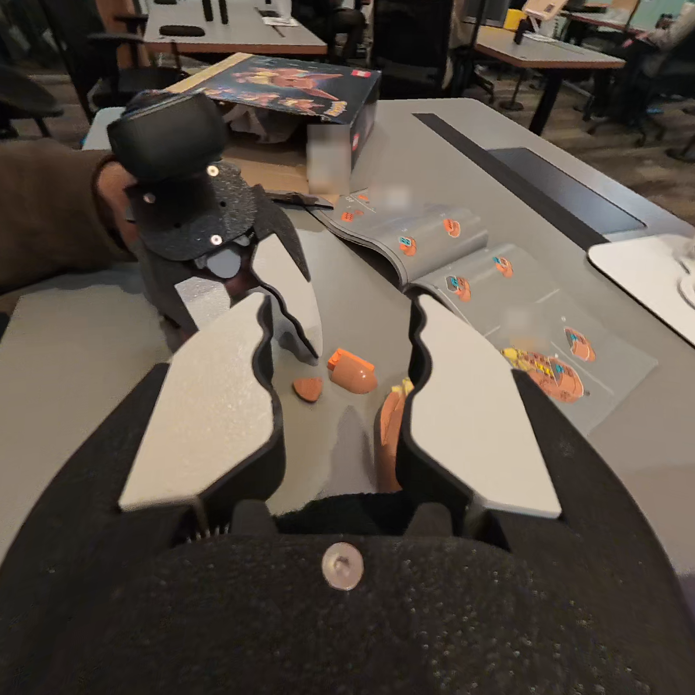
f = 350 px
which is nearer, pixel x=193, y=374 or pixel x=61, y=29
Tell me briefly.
Pixel x=193, y=374, it seems.
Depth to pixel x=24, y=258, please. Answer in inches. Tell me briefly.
11.2 in.
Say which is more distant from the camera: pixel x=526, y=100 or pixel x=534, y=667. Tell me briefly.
Pixel x=526, y=100 is farther.
